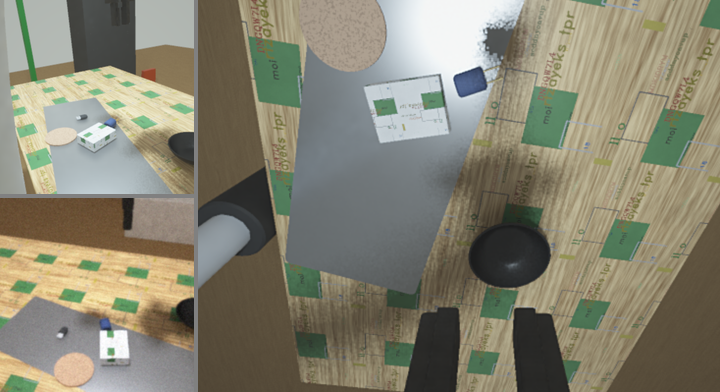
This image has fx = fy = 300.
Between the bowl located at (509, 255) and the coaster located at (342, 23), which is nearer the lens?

coaster

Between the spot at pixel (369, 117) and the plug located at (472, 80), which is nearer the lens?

plug located at (472, 80)

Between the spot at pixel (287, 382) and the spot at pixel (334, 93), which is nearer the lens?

spot at pixel (334, 93)

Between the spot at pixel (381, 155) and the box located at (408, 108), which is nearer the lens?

box located at (408, 108)

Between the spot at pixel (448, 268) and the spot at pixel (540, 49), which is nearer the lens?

spot at pixel (540, 49)

